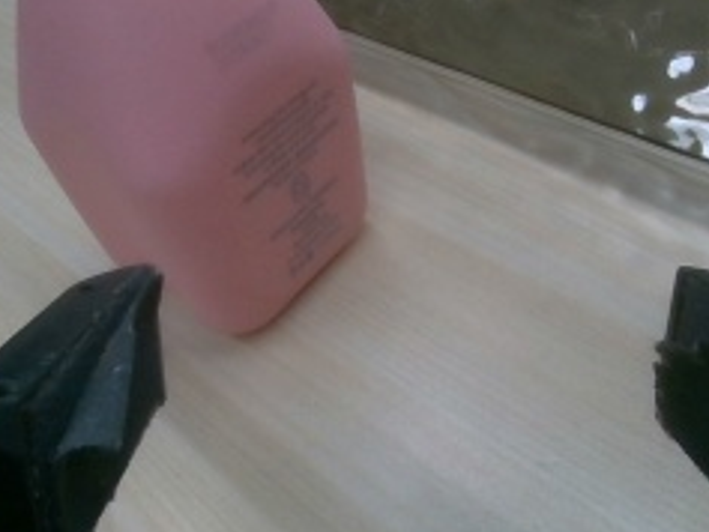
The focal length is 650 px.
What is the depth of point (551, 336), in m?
0.179
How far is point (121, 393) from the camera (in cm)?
8.2
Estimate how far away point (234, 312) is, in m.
0.176
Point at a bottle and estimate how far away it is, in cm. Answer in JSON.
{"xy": [189, 115], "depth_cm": 13.4}
